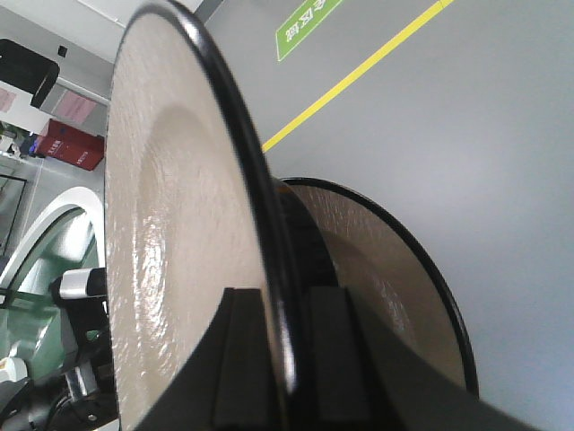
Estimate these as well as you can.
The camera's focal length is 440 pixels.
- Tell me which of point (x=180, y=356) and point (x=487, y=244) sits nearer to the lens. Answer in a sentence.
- That would be point (x=180, y=356).
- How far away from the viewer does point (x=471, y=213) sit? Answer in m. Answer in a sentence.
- It's roughly 1.29 m from the lens.
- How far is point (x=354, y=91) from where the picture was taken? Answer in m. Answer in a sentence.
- It's 1.89 m away.
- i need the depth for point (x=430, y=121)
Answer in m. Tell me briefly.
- Around 1.52 m.
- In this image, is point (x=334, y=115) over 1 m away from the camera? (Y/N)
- Y
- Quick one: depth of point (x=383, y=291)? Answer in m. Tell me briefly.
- About 0.27 m from the camera.
